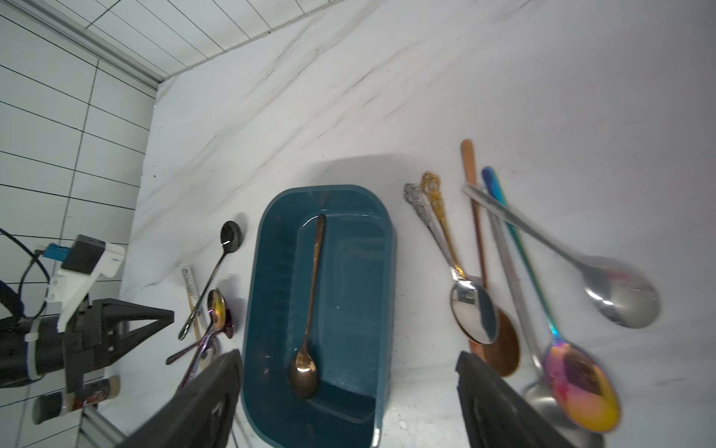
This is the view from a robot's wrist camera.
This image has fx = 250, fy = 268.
How much more must the gripper move forward for its fingers to be level with the silver spoon at <622, 294>, in centimetres? Reply in plain English.
Roughly 9.1cm.

Identify whether the slim black metal spoon at <232, 237> is left or right of the gripper in the image. Reply in plain English.
Looks like left.

Does the TCP fall short of the slim black metal spoon at <232, 237> after 40cm along its heading?
No

